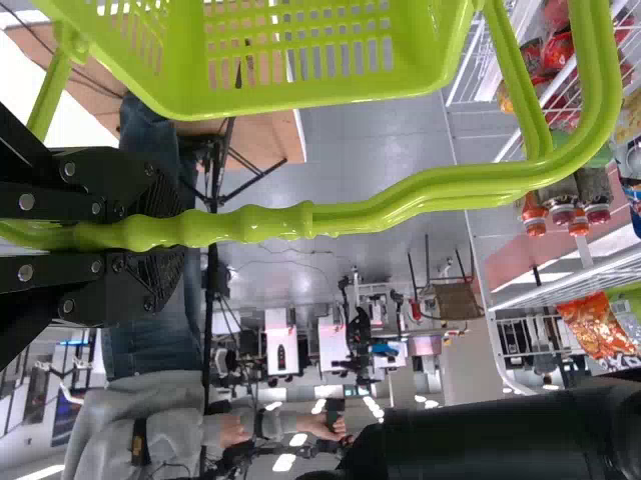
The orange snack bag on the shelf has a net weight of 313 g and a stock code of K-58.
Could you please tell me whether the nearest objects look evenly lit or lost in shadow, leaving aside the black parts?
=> Evenly lit
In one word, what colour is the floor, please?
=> Grey
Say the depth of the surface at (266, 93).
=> around 0.389 m
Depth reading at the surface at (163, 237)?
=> around 0.158 m
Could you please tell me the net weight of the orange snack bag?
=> The orange snack bag has a net weight of 313 g.
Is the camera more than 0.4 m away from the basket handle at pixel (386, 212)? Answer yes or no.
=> no
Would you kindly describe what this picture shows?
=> A black robotic gripper holds the handle of a plastic basket in an upside-down view of an indoor workspace, with stocked wire shelves on one side and a seated person in the background.
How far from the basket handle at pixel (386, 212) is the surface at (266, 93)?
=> around 0.264 m
